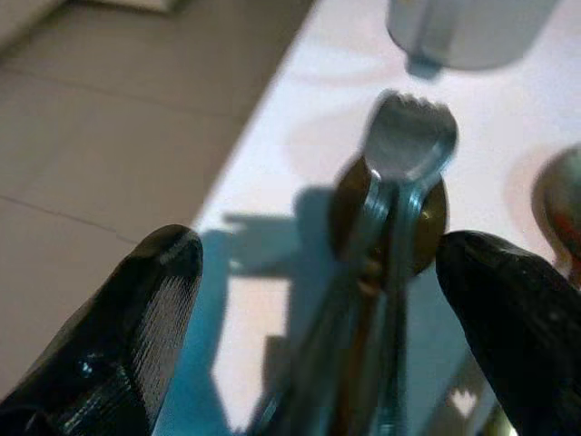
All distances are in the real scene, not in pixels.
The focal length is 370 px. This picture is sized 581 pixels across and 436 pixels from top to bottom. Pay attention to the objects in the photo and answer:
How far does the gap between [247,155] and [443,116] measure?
0.080 m

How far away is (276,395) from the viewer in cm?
10.4

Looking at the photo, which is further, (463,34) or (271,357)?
(463,34)

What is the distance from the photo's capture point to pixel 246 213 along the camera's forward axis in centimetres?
14.2

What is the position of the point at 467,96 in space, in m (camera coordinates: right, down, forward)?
(0.087, -0.057, 0.179)

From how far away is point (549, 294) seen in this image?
0.066 meters

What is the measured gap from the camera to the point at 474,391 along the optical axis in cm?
10.3

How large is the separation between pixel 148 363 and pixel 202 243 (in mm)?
70

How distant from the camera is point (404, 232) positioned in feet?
0.395

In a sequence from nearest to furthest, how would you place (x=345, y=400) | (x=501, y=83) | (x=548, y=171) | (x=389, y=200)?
(x=345, y=400) → (x=389, y=200) → (x=548, y=171) → (x=501, y=83)

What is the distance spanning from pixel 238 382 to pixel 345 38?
186mm

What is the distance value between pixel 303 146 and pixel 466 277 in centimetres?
9.4

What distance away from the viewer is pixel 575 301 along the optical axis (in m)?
0.064

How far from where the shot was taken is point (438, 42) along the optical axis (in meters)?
0.169

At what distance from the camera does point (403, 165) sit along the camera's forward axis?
12.6 centimetres

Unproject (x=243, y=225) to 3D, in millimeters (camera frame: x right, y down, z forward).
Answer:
(-17, 4, 138)

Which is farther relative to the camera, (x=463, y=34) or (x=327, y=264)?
(x=463, y=34)

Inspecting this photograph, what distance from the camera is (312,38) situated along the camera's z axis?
20.9 cm

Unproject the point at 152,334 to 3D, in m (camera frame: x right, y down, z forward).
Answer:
(-0.025, 0.022, 0.068)

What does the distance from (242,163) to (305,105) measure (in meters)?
0.046

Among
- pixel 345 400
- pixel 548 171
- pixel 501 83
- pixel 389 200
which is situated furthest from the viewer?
pixel 501 83

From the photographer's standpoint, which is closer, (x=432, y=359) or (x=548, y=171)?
(x=432, y=359)

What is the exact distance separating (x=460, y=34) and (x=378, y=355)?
5.65 inches
